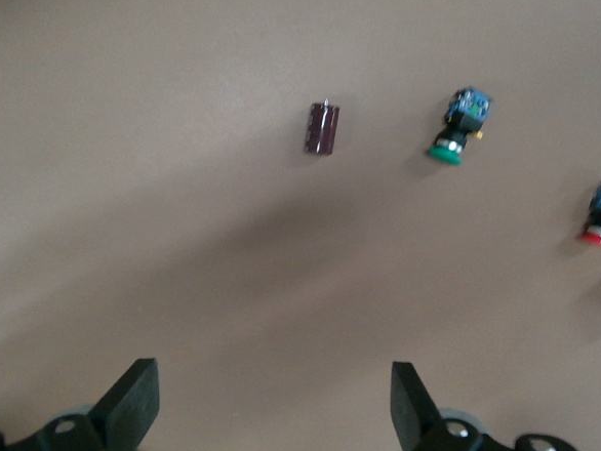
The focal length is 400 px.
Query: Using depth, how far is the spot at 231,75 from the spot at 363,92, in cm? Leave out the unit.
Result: 14.4
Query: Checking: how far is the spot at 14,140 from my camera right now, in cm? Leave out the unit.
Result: 42.2
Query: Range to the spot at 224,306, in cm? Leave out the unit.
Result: 48.3
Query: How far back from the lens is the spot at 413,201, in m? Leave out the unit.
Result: 0.468
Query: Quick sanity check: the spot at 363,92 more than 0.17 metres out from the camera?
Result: Yes
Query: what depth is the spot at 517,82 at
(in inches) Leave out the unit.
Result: 17.5
